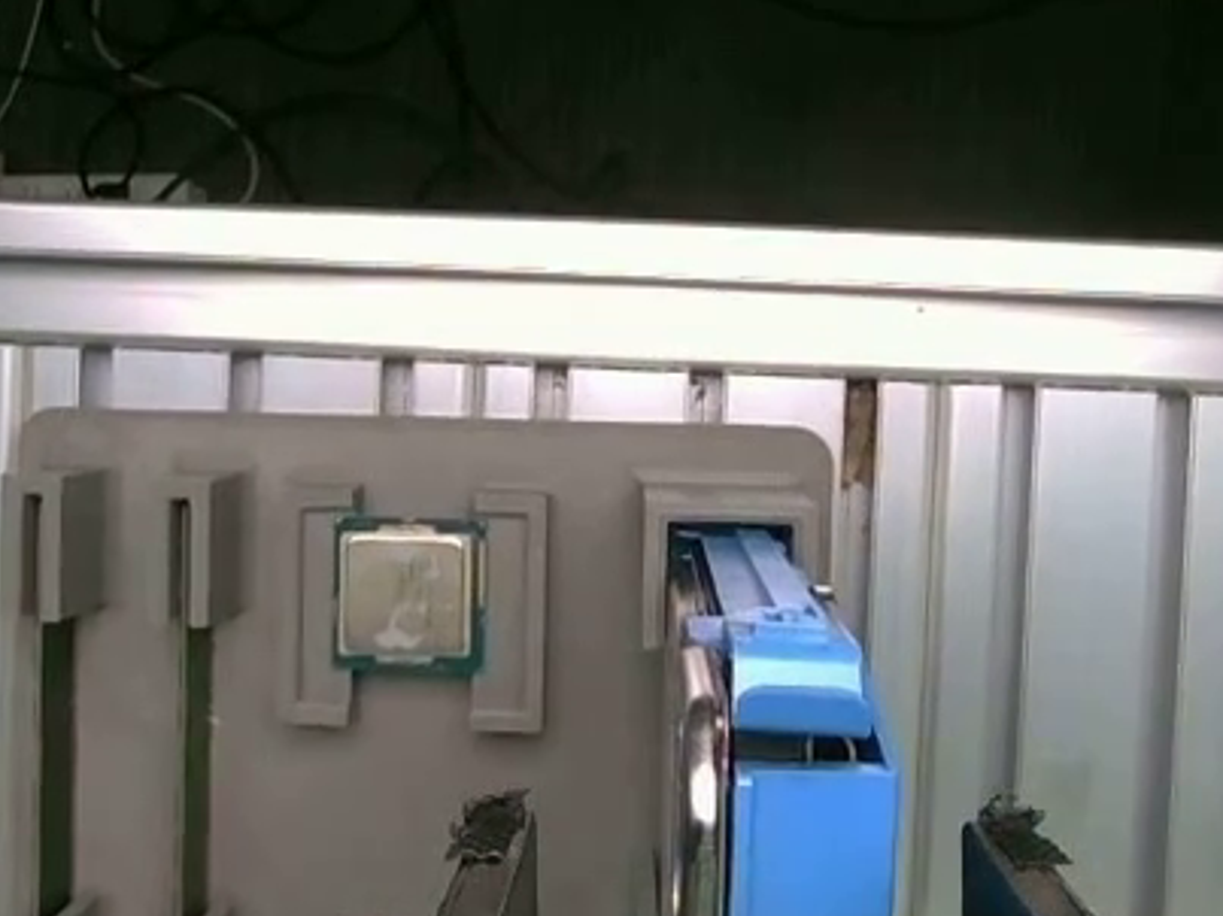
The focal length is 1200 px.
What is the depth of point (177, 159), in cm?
115.7
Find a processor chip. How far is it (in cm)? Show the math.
Position in the image: (408, 574)
Edge pixels: (407, 668), (411, 522)
Size in the image = √((411 - 407)² + (668 - 522)²) = 146 px
True size ≈ 3.6 cm
Distance from the camera = focal length · true size / size in the image = 1200 · 3.6 / 146 = 29.6 cm
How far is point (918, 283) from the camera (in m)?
0.308
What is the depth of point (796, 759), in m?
0.151
